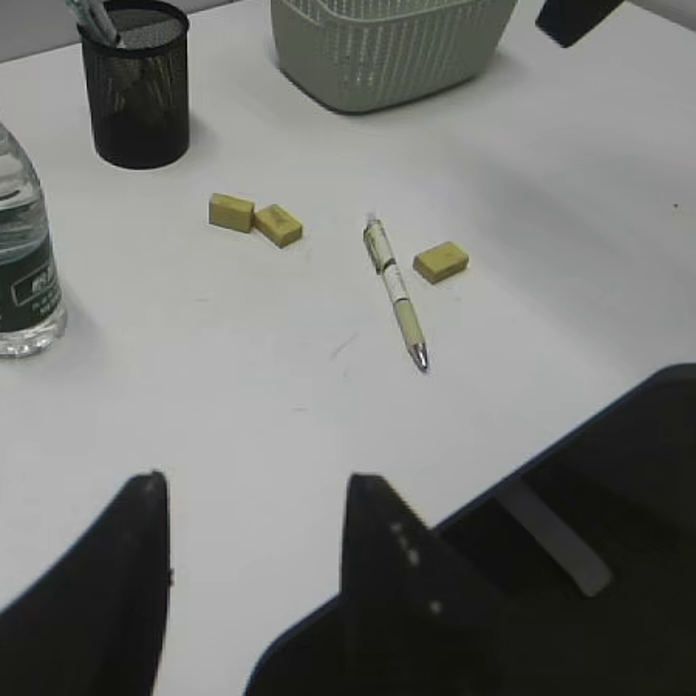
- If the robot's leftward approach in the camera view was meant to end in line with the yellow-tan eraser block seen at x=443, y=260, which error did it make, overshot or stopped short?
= overshot
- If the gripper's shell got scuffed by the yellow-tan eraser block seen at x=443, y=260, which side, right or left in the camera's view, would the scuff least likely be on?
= left
